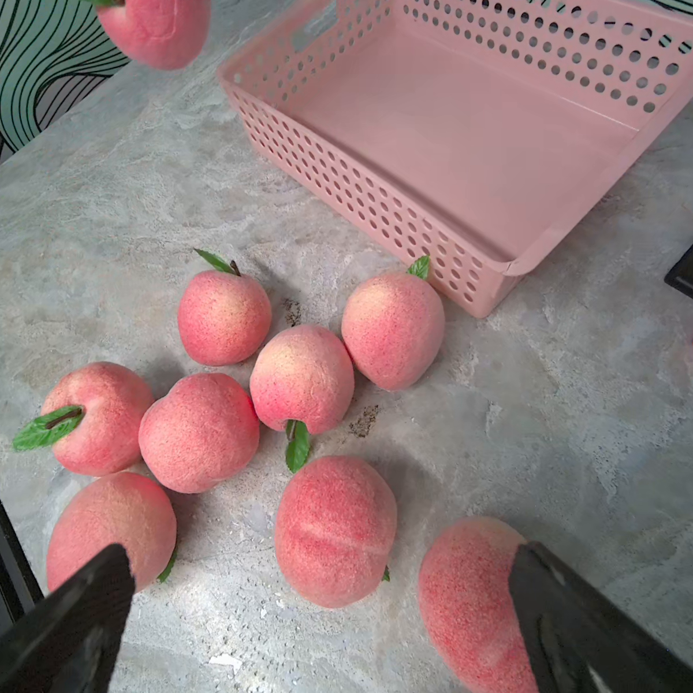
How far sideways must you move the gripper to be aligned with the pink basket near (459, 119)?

That's 146 millimeters right.

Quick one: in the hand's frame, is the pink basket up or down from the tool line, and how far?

Moving 101 millimeters up aligns it.

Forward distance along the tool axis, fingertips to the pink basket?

Looks like 381 millimeters.

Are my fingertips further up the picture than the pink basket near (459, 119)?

No.

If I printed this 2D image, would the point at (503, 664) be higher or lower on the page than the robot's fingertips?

The point at (503, 664) is lower in the 2D image.

